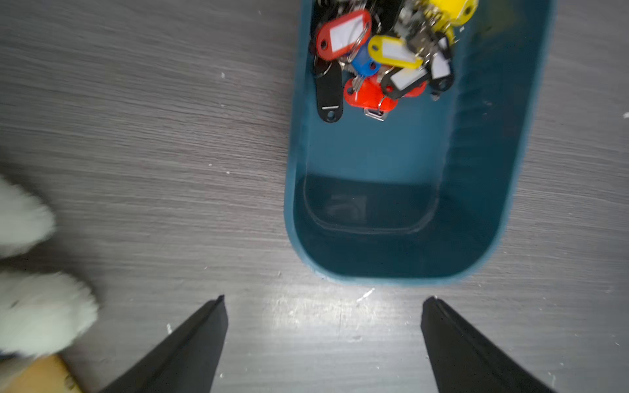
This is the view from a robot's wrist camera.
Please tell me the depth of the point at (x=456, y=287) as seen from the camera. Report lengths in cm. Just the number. 24.4
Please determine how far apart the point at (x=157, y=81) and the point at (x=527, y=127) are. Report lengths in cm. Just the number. 27.2
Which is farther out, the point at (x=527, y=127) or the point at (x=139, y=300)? point at (x=139, y=300)
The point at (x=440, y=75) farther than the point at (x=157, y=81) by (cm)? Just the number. 2.8
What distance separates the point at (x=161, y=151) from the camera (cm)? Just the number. 17.4
